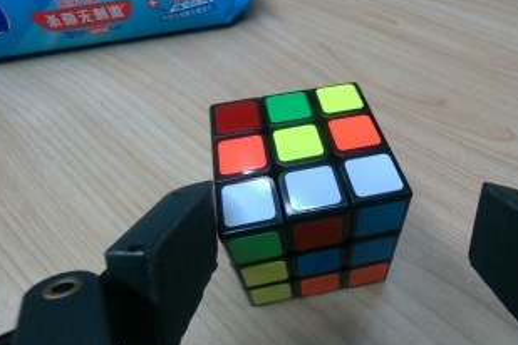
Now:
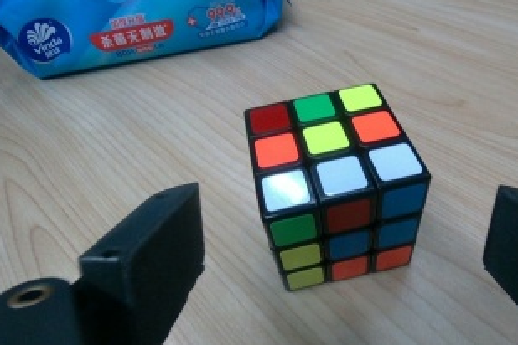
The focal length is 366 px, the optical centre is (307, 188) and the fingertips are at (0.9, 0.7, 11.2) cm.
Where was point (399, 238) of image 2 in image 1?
[375, 256]
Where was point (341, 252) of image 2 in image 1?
[310, 268]
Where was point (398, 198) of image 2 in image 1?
[374, 216]
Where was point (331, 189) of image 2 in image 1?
[300, 203]
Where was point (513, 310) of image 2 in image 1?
[500, 327]
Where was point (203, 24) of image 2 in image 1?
[166, 5]
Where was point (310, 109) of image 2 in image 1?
[284, 109]
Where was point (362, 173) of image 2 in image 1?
[336, 186]
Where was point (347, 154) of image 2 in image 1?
[320, 164]
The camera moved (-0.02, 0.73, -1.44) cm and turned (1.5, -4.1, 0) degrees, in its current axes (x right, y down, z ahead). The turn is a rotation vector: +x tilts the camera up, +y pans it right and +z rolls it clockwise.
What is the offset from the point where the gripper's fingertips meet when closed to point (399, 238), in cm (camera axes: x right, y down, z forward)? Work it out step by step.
Match in image 1: (375, 256)
Lens distortion: small
Without the rotation = (375, 256) rotated by (-1.5, 4.1, 0) degrees = (403, 267)
Shift in y = 267 - 238 = 29 px
Pixels from centre = 267 - 188 = 79 px
Depth = (focal length * move down - pixels from centre * move ahead) / shift = (366 * 0.73 - 79 * (-1.44)) / 29 = (267.18 - (-113.76)) / 29 = 380.94 / 29 = 13.1 cm
Right of the camera = (x - centre x) * depth / focal length = (399 - 307) * 13.1 / 366 = 3.3 cm
Down from the camera = (y - centre y) * depth / focal length = (238 - 188) * 13.1 / 366 = 1.8 cm
Offset = (right, down, depth) - fingertips = (3.3, 1.8, 13.1) - (0.9, 0.7, 11.2) = (2.4, 1.1, 1.9) cm
Would closing now pinch that exact spot? maybe
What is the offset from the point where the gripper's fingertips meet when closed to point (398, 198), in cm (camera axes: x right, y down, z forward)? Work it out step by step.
Match in image 1: (374, 216)
Lens distortion: small
Without the rotation = (374, 216) rotated by (-1.5, 4.1, 0) degrees = (402, 226)
Shift in y = 226 - 198 = 28 px
Pixels from centre = 226 - 188 = 38 px
Depth = (focal length * move down - pixels from centre * move ahead) / shift = (366 * 0.73 - 38 * (-1.44)) / 28 = (267.18 - (-54.72)) / 28 = 321.9 / 28 = 11.5 cm
Right of the camera = (x - centre x) * depth / focal length = (398 - 307) * 11.5 / 366 = 2.9 cm
Down from the camera = (y - centre y) * depth / focal length = (198 - 188) * 11.5 / 366 = 0.3 cm
Offset = (right, down, depth) - fingertips = (2.9, 0.3, 11.5) - (0.9, 0.7, 11.2) = (2.0, -0.4, 0.3) cm
Would closing now pinch that exact spot? yes
